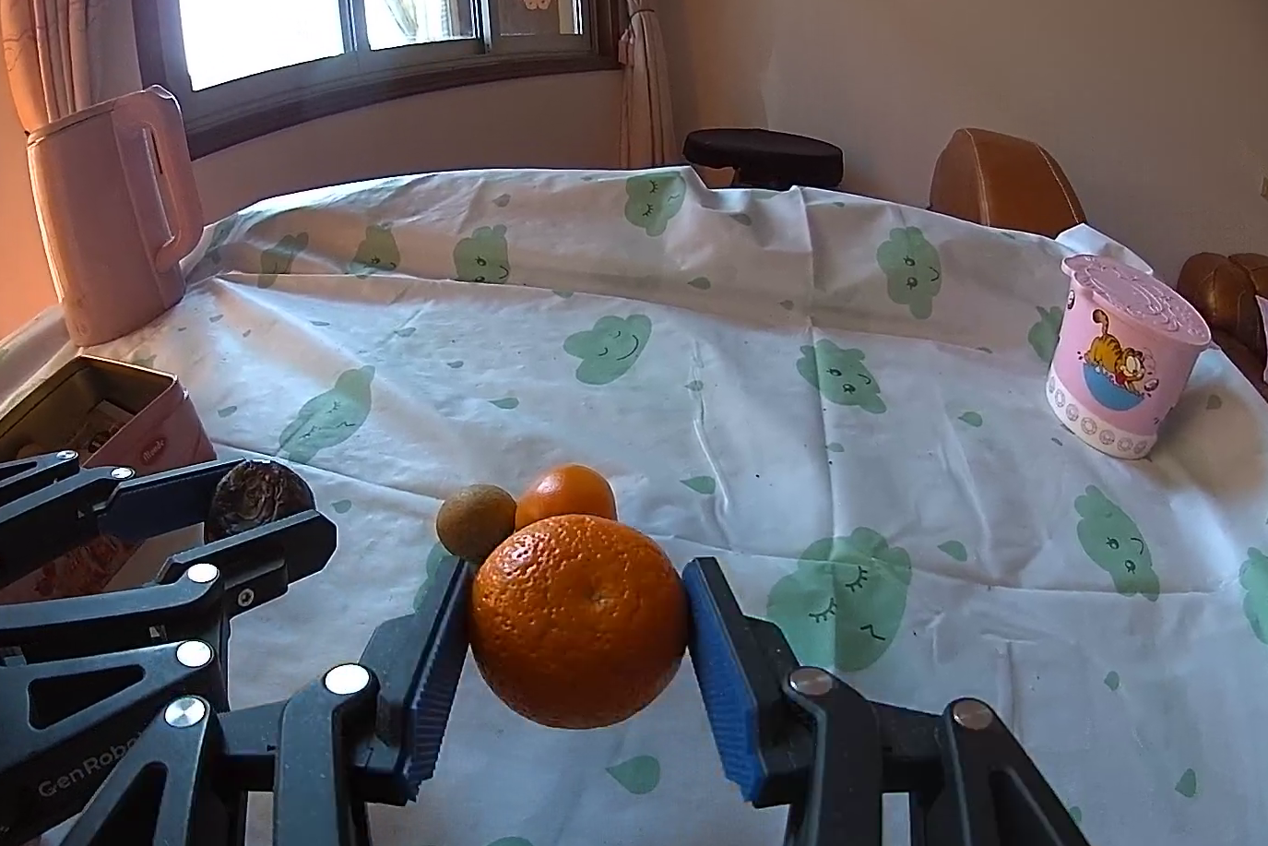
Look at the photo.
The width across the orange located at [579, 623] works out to four centimetres.
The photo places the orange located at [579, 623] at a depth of ten centimetres.
